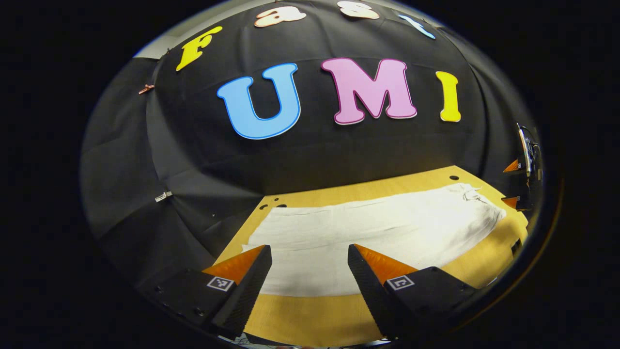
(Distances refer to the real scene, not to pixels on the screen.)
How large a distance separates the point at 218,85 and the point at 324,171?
643mm

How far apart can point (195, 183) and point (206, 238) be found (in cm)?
35.3

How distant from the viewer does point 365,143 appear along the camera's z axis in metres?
0.56

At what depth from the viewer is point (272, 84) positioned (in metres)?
0.46

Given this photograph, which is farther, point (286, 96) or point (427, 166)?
point (427, 166)

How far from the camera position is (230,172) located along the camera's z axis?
0.69m

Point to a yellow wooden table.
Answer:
(314, 315)

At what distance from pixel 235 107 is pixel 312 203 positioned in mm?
559

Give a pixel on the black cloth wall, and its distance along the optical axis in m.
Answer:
(300, 160), 0.640 m

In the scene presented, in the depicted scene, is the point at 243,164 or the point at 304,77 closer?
the point at 304,77

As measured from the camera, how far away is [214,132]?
55.2cm

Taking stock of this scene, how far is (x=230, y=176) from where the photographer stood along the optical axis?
704 mm

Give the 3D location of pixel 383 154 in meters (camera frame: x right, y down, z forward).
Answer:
(0.311, -0.106, 0.589)

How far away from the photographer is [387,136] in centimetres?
53.6

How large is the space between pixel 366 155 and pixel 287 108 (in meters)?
0.37

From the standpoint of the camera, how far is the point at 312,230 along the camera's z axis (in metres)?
0.50

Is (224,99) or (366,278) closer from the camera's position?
(366,278)

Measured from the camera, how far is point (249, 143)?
1.916 feet

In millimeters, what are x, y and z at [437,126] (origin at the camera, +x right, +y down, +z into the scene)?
(561, -252, 472)
